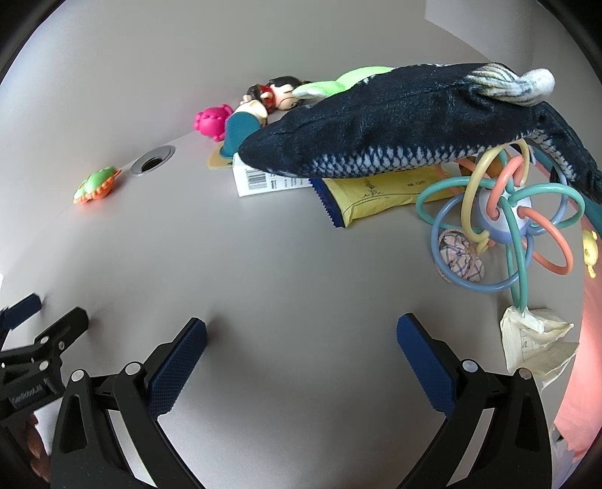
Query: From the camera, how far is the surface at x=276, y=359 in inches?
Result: 4.0 inches
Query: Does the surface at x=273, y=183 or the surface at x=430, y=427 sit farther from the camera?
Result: the surface at x=273, y=183
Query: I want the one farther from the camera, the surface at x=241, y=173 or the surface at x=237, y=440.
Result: the surface at x=241, y=173
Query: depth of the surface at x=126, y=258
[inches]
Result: 5.4 inches
